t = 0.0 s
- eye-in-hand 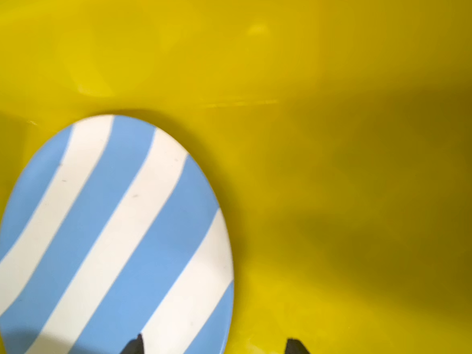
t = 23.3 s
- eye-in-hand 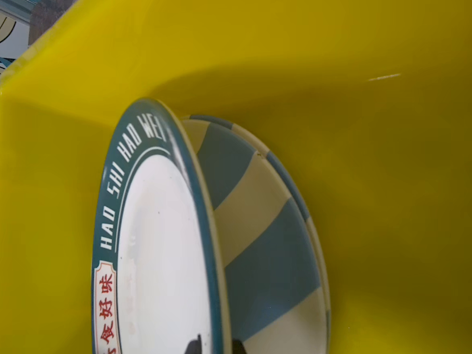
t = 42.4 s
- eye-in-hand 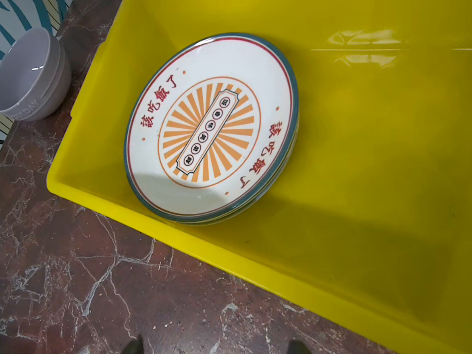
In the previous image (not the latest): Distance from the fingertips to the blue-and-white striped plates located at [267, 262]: 5.2 cm.
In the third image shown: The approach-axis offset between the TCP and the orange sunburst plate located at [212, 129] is 23.4 cm.
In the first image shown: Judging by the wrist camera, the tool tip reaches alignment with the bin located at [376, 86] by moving up.
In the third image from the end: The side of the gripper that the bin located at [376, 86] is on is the right.
